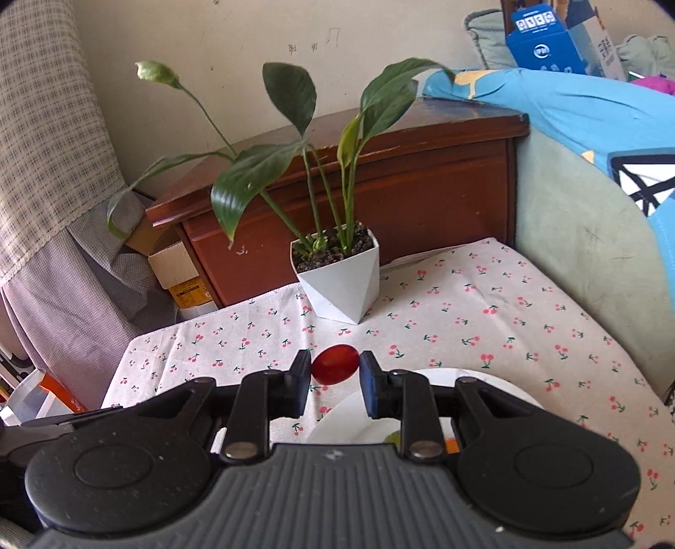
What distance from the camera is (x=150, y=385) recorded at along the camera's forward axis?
1.090 ft

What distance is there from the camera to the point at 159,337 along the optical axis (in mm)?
413

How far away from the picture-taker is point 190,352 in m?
0.371

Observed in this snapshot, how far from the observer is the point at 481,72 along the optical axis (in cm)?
38.4

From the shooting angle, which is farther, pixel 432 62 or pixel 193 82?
pixel 193 82

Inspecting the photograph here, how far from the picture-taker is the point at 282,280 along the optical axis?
16.53 inches

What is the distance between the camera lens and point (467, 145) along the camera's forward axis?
336mm

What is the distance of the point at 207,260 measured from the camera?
38.9cm

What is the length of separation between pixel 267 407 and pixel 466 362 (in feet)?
0.780

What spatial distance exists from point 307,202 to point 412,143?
0.139 meters

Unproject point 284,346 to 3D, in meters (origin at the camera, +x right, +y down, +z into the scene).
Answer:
(-0.053, 0.071, 0.346)

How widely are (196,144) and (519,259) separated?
28.56 inches

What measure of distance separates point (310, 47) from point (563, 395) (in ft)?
2.515

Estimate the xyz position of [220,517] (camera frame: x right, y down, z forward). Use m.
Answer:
(-0.018, 0.037, 0.037)

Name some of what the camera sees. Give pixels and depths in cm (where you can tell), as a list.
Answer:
- red grape tomato [335,364]: 13.7 cm
- checked curtain [46,139]

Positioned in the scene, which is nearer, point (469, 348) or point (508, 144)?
point (469, 348)

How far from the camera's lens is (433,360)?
278 millimetres

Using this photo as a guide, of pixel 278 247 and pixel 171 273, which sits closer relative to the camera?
pixel 278 247
